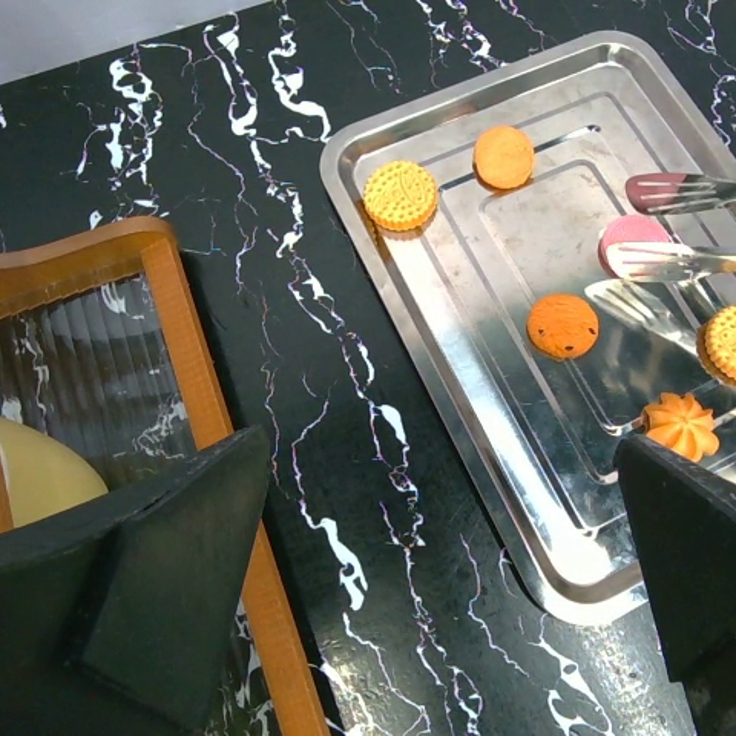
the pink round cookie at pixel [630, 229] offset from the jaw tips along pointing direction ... 24.7 cm
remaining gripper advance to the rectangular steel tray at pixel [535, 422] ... 12.7 cm
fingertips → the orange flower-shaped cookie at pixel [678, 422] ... 23.6 cm
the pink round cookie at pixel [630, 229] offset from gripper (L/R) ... 11.7 cm right
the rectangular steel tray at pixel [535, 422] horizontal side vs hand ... right
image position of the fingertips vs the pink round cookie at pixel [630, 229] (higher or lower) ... lower
